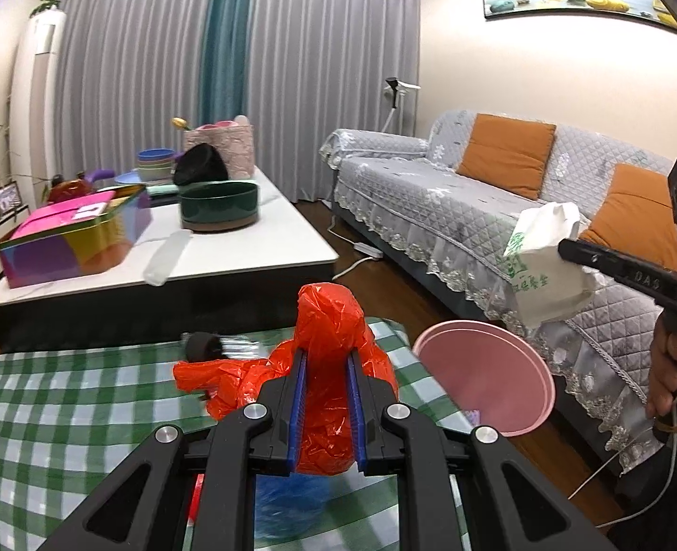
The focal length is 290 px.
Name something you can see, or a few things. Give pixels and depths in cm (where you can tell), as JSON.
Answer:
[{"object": "green checked cloth", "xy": [69, 400]}, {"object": "bunched orange plastic bag", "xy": [328, 334], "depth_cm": 10.5}]

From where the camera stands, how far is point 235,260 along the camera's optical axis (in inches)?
13.45

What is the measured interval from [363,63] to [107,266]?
7.761 ft

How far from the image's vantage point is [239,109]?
174.2cm

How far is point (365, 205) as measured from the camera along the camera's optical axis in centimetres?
140.0

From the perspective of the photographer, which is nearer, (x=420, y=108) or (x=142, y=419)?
(x=142, y=419)

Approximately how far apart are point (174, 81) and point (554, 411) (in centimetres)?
257.2

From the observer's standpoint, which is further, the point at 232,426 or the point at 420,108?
the point at 420,108

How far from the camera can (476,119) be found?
4.352 ft

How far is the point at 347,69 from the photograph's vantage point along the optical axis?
73.31 inches

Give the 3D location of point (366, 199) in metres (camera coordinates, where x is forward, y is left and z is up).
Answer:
(1.382, -0.140, 0.371)

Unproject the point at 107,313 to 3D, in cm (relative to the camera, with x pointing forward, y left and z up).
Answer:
(27.9, 29.3, -4.6)

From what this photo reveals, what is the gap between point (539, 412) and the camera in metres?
0.329

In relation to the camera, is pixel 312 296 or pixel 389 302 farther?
pixel 389 302

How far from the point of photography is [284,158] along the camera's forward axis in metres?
2.051

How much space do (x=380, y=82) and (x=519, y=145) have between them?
140.5cm

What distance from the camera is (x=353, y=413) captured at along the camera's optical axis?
85 millimetres

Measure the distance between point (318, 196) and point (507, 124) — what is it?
1546 mm
